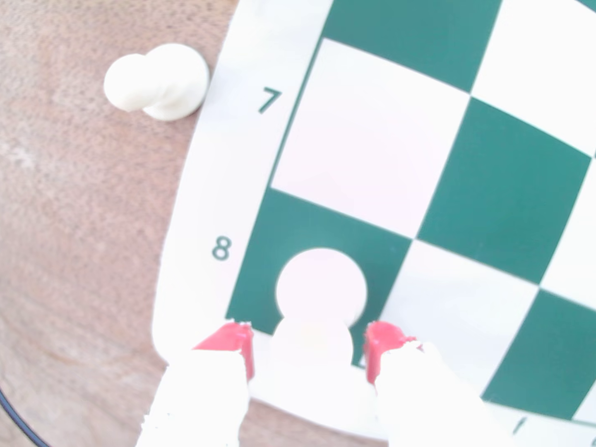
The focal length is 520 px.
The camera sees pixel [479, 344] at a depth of 13 cm.
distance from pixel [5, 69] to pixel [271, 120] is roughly 8 cm
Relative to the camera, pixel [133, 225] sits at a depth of 13 cm.
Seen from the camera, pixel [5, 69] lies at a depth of 12 cm.
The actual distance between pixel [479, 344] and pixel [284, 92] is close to 8 cm.
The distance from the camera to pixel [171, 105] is 11 cm.
